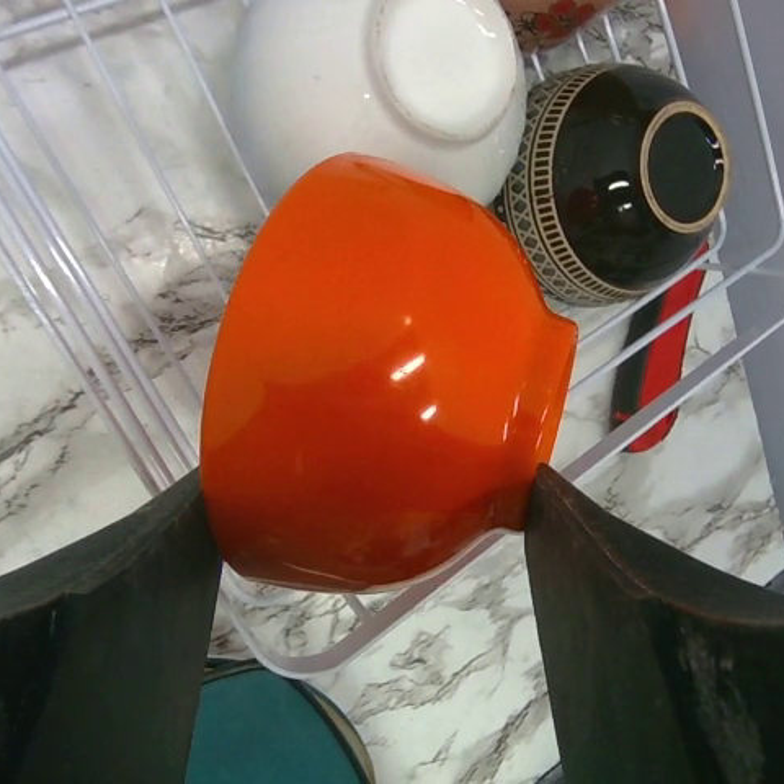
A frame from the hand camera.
Input: From this photo, how wide is the orange bowl at x=394, y=358, in centimetres?
Output: Somewhere near 6.9 cm.
Input: What's the range from the camera to the white bowl at x=412, y=82, in centimetres?
Output: About 20.3 cm.
Input: Depth-wise, the orange bowl at x=394, y=358 or the dark bowl at x=613, y=196: which comes first?
Output: Looks like the orange bowl.
